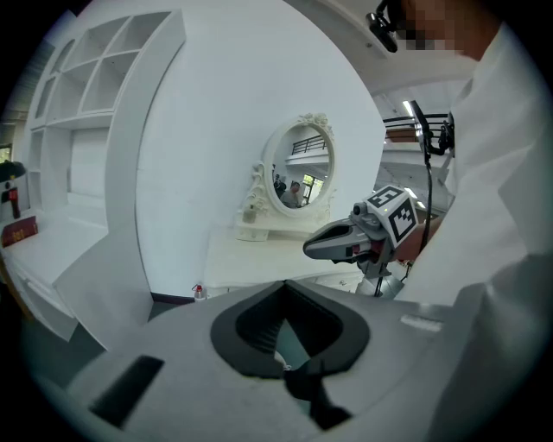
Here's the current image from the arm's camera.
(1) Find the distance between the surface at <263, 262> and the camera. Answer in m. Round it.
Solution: 0.61 m.
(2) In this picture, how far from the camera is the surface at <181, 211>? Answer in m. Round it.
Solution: It's 0.72 m away.
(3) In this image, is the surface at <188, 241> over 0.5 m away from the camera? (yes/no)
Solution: yes
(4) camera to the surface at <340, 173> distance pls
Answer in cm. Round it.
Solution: Somewhere near 101 cm.
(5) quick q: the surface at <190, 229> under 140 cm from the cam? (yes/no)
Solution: yes
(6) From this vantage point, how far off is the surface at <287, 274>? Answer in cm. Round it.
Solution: About 57 cm from the camera.
